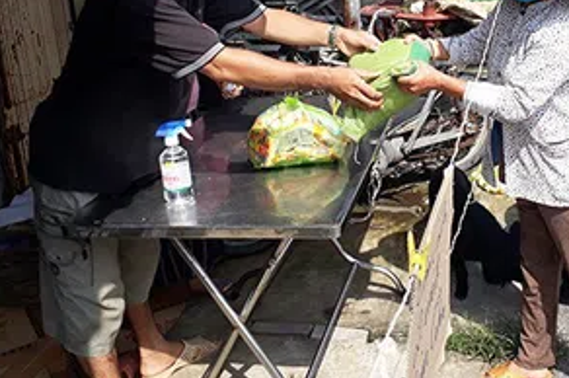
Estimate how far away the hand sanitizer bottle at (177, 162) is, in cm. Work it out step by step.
Opposite edges: (172, 121), (180, 206)
Physical size ≈ 27.7 cm
Size in pixels = √((180 − 172)² + (206 − 121)²) = 85 px
Focal length ≈ 750 px
Depth = focal length × physical size ÷ size in pixels = 750 × 27.7 ÷ 85 = 244.4 cm
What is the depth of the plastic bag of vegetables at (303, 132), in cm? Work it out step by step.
Opposite edges: (247, 139), (348, 139)
Physical size ≈ 35.5 cm
Size in pixels = 348 − 247 = 101 px
Depth = focal length × physical size ÷ size in pixels = 750 × 35.5 ÷ 101 = 263.6 cm
